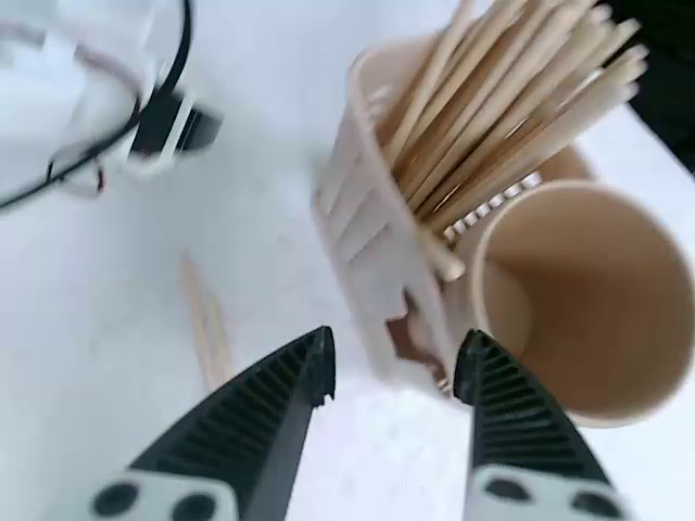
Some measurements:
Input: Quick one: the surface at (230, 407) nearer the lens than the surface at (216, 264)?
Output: yes
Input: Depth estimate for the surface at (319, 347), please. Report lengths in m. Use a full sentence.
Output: Measured from the camera, the surface at (319, 347) is 0.125 m away.
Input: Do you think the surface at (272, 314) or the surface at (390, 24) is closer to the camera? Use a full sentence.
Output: Between the surface at (272, 314) and the surface at (390, 24), the one more in the foreground is the surface at (272, 314).
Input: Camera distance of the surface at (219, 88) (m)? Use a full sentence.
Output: The surface at (219, 88) has a depth from the camera of 0.325 m.
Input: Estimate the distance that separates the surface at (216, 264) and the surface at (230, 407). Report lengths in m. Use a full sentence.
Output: The distance of the surface at (216, 264) from the surface at (230, 407) is about 0.214 m.
